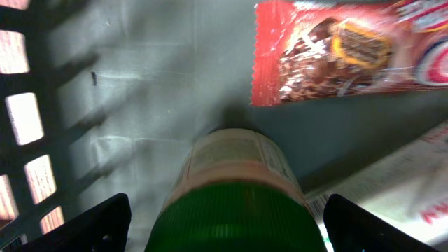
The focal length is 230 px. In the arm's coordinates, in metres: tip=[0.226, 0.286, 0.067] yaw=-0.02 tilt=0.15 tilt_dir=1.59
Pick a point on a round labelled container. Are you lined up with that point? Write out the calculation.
Round labelled container: pixel (235, 207)
Where the gripper would land: (225, 155)
Error right in the image ≈ 0.004 m
Error up in the image ≈ 0.018 m (measured parallel to the ground, though from here the point appears below the landing spot)
Image right, in the arm's axes = (cos(yaw), sin(yaw)) = (cos(-0.02), sin(-0.02)) = (1.000, -0.020)
Image up, in the arm's axes = (-sin(yaw), cos(yaw)) = (0.020, 1.000)
Move = error right × image right + error up × image up = 0.004 × (1.000, -0.020) + 0.018 × (0.020, 1.000) = (0.004, 0.018) m
New position = tip + move = (0.226, 0.286) + (0.004, 0.018) = (0.230, 0.304) m
Distance to move = √(0.004² + 0.018²) = 0.018 m
Lined up (within 0.02 m)? 0.018 < 0.02, so yes
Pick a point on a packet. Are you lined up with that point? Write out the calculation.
Packet: pixel (338, 50)
Where the gripper would land: (225, 155)
Error right in the image ≈ 0.053 m
Error up in the image ≈ 0.064 m
Image right, in the arm's axes = (cos(yaw), sin(yaw)) = (cos(-0.02), sin(-0.02)) = (1.000, -0.020)
Image up, in the arm's axes = (-sin(yaw), cos(yaw)) = (0.020, 1.000)
Move = error right × image right + error up × image up = 0.053 × (1.000, -0.020) + 0.064 × (0.020, 1.000) = (0.054, 0.063) m
New position = tip + move = (0.226, 0.286) + (0.054, 0.063) = (0.280, 0.349) m
Distance to move = √(0.054² + 0.063²) = 0.083 m
Lined up (within 0.02 m)? 0.083 ≥ 0.02, so no
